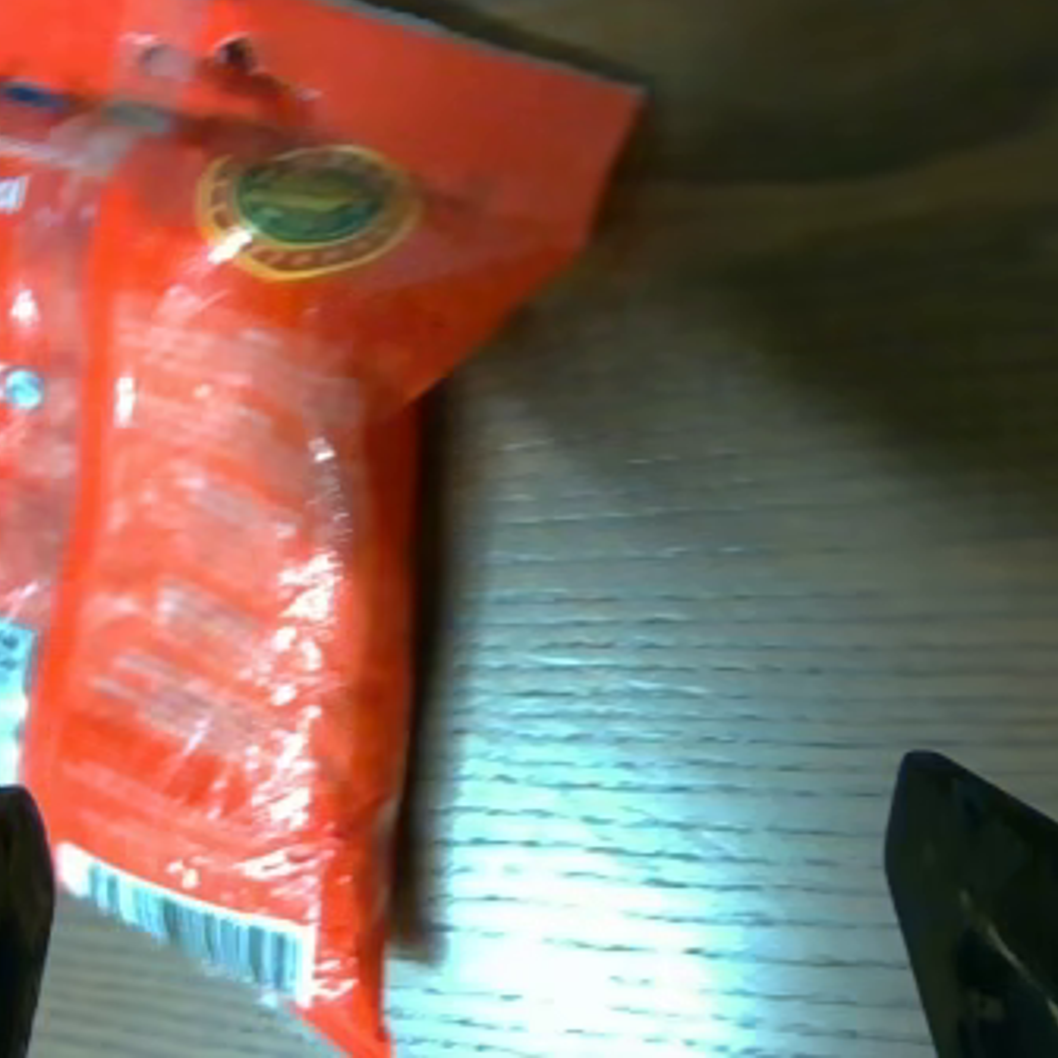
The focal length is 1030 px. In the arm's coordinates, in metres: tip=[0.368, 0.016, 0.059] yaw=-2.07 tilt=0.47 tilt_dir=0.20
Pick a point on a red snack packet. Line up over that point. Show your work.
Red snack packet: at (253, 190)
Going straight down, the gripper lands at: (582, 680)
Offset right in the image: about -0.038 m
Offset up in the image: about 0.070 m
Image right, in the arm's axes = (cos(yaw), sin(yaw)) = (cos(-2.07), sin(-2.07)) = (-0.479, -0.878)
Image up, in the arm's axes = (-sin(yaw), cos(yaw)) = (0.878, -0.479)
Move = offset right * image right + offset up * image up = -0.038 * (-0.479, -0.878) + 0.070 * (0.878, -0.479) = (0.080, 0.000) m
Goal = tip + move = (0.368, 0.016) + (0.080, 0.000) = (0.448, 0.016) m
Distance to move = sqrt(0.080^2 + 0.000^2) = 0.080 m
Lined up before moving (within 0.02 m)? 0.080 >= 0.02, so no
